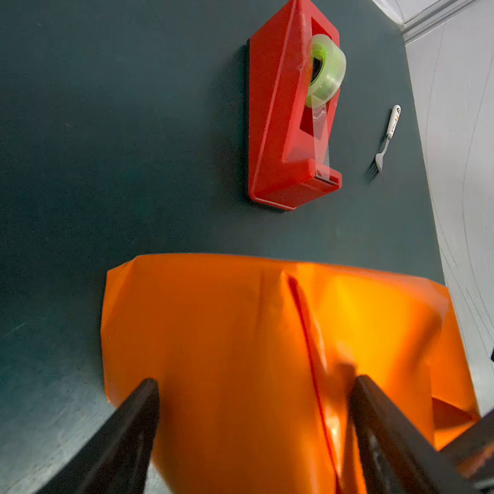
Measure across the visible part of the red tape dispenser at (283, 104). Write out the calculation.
True size ≈ 7.8 cm
Opposite edges: (248, 104), (336, 106)
Size in pixels = sqrt((336 - 248)^2 + (106 - 104)^2) = 88 px
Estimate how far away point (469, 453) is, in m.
0.104
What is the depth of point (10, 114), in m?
0.145
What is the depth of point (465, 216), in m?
0.589
